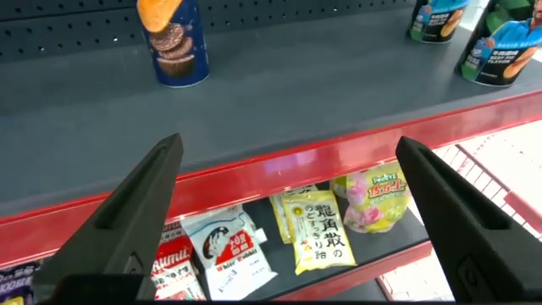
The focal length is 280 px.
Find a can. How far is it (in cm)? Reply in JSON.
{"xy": [170, 18], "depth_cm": 28.5}
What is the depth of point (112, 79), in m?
0.36
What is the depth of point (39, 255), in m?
0.22
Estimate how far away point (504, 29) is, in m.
0.29
